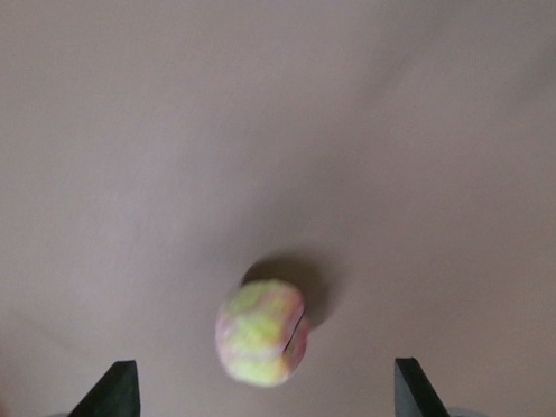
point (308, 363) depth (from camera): 15.1 inches
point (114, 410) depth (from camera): 5.2 inches
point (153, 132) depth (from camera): 12.5 inches
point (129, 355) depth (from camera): 16.3 inches
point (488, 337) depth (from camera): 13.7 inches
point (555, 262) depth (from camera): 12.3 inches
